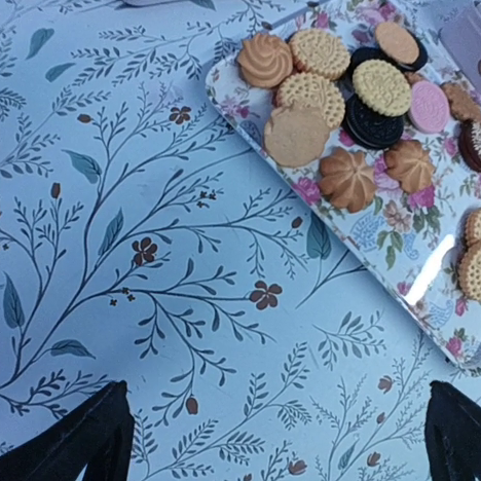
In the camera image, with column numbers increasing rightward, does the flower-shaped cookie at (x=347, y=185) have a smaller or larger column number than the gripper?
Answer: larger
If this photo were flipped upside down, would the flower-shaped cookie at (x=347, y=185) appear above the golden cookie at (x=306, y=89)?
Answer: yes
